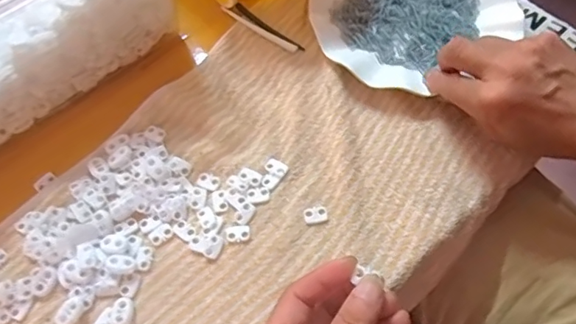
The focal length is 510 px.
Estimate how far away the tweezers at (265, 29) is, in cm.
49.0
